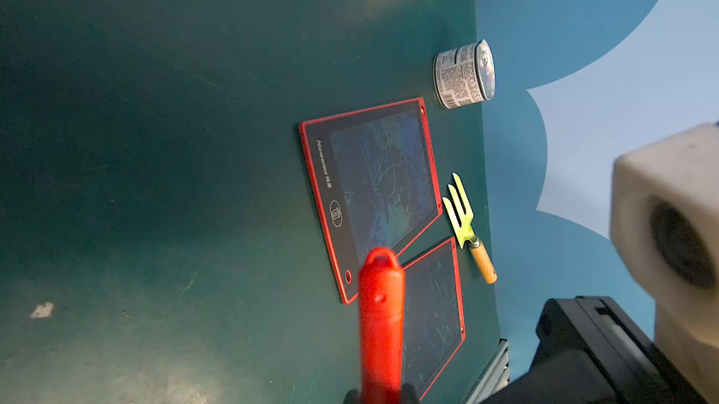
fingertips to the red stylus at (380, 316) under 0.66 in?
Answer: nope
